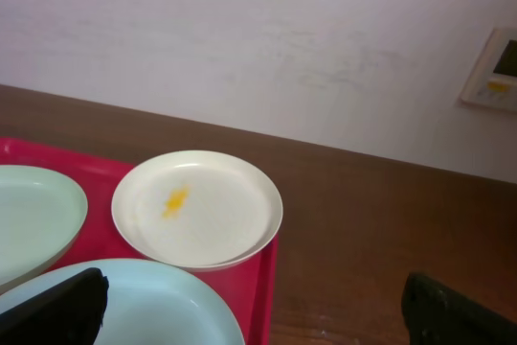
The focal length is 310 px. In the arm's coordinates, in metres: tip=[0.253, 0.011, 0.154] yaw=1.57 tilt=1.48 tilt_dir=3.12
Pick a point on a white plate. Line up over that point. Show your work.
White plate: pixel (167, 310)
Spot straight below the gripper: below the picture
Offset right in the picture ≈ -0.046 m
Offset up in the picture ≈ 0.097 m
Picture right, in the arm's axes = (cos(yaw), sin(yaw)) = (cos(1.57), sin(1.57)) = (0.001, 1.000)
Picture up, in the arm's axes = (-sin(yaw), cos(yaw)) = (-1.000, 0.001)
Move = offset right × picture right + offset up × picture up = -0.046 × (0.001, 1.000) + 0.097 × (-1.000, 0.001) = (-0.097, -0.046) m
New position = tip + move = (0.253, 0.011) + (-0.097, -0.046) = (0.156, -0.035) m
Length of the move = √((-0.097)² + (-0.046)²) = 0.107 m
Lined up before the move (within 0.02 m)? 0.107 ≥ 0.02, so no
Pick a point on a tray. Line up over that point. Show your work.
Tray: pixel (241, 283)
Spot straight below the gripper: below the picture
Offset right in the picture ≈ 0.015 m
Offset up in the picture ≈ 0.137 m
Picture right, in the arm's axes = (cos(yaw), sin(yaw)) = (cos(1.57), sin(1.57)) = (0.001, 1.000)
Picture up, in the arm's axes = (-sin(yaw), cos(yaw)) = (-1.000, 0.001)
Move = offset right × picture right + offset up × picture up = 0.015 × (0.001, 1.000) + 0.137 × (-1.000, 0.001) = (-0.137, 0.015) m
New position = tip + move = (0.253, 0.011) + (-0.137, 0.015) = (0.116, 0.026) m
Length of the move = √((-0.137)² + 0.015²) = 0.138 m
Lined up before the move (within 0.02 m)? 0.138 ≥ 0.02, so no
